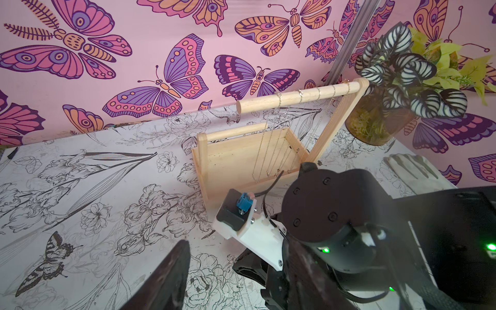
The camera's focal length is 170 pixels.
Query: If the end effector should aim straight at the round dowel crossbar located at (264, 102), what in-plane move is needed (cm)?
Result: 3.4 cm to the right and 3.5 cm up in the tool frame.
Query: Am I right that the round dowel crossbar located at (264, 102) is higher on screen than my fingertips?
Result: Yes.
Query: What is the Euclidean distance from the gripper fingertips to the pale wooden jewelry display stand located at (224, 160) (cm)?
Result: approx 38.2 cm
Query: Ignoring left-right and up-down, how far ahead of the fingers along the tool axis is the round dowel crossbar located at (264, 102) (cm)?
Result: I'd say 18.6 cm.
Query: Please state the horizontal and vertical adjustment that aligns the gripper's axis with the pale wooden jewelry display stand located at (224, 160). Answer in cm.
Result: The alignment correction needed for the pale wooden jewelry display stand located at (224, 160) in the gripper's own frame is 4.1 cm to the left and 14.6 cm down.
